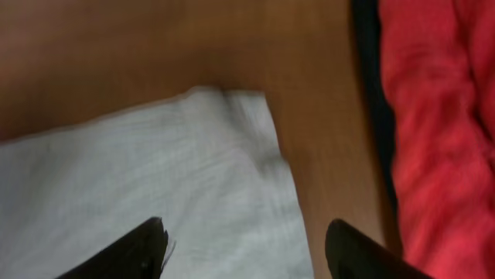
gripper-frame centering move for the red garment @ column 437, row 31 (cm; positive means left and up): (-15, 7)
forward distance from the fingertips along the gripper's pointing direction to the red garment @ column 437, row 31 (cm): 14
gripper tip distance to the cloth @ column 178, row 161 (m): 0.17
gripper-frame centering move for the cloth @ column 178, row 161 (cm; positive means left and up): (7, -5)
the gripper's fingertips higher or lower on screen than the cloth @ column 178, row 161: lower
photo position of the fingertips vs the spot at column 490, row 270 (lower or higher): higher
